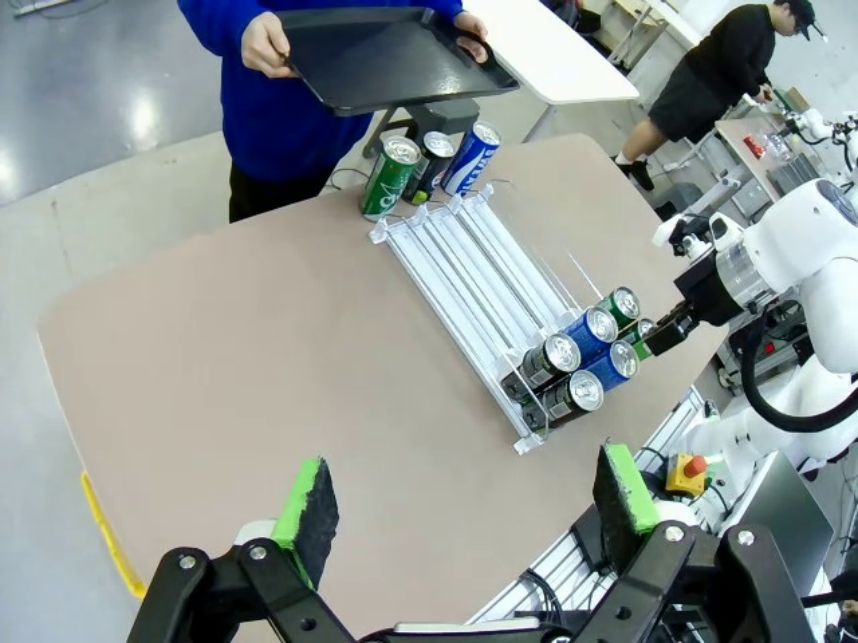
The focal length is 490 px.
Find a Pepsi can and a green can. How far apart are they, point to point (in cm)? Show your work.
Pepsi can: pixel (594, 331), depth ≈ 58.8 cm
Green can: pixel (624, 307), depth ≈ 62.7 cm
Difference in the image plane ≈ 6.6 cm
Depth difference = 62.7 - 58.8 = 3.9 cm
Straight-line distance = √(difference in the image plane² + depth difference²) = √(6.6² + 3.9²) = 7.7 cm
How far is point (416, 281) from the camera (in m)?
0.69
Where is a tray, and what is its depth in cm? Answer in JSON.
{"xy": [373, 59], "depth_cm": 66.6}
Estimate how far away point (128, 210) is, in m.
1.47
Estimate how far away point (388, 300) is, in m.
0.66
